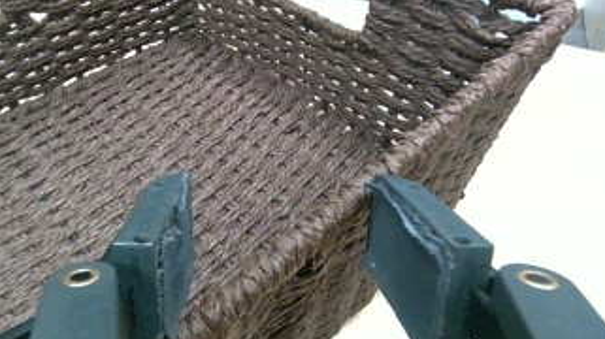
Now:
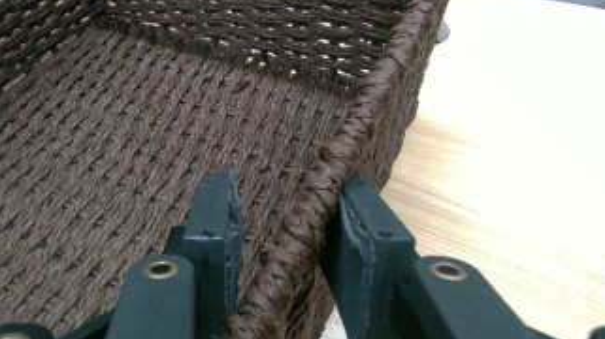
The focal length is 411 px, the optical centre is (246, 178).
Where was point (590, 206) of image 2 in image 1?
[555, 213]
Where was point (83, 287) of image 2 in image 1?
hidden
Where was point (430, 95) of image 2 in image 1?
hidden
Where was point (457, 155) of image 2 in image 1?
hidden
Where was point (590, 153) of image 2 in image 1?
[553, 166]
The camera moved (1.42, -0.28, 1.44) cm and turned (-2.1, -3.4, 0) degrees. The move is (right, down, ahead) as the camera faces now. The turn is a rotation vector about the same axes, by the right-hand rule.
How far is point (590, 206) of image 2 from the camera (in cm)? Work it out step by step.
In image 1: (555, 213)
Lens distortion: small
Corrected for the turn = (555, 213) rotated by (2.1, 3.4, 0) degrees = (594, 199)
Parallax in y = 199 - 206 = -7 px, too small to triangulate
Depth ≈ 22.4 cm
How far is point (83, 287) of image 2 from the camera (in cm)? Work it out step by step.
In image 1: hidden, so can't triangulate
Depth ≈ 18.6 cm
